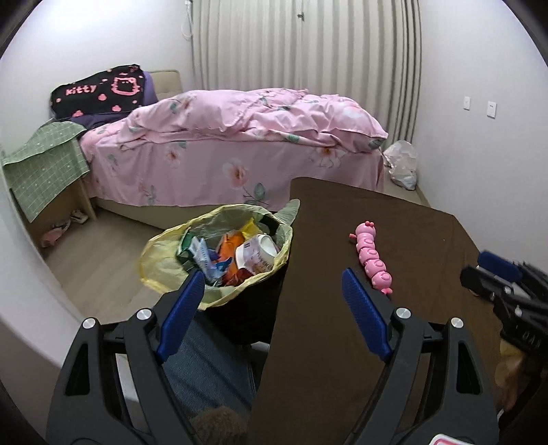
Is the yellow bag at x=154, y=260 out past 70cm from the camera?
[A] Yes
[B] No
B
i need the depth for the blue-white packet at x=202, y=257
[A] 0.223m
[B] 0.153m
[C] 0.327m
C
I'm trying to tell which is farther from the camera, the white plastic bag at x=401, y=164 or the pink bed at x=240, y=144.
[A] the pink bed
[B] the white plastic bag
B
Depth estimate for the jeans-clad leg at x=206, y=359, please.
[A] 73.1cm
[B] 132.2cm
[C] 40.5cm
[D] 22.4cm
D
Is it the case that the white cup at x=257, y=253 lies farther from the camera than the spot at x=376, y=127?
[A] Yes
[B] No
B
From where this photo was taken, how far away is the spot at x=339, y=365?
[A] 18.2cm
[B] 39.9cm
A
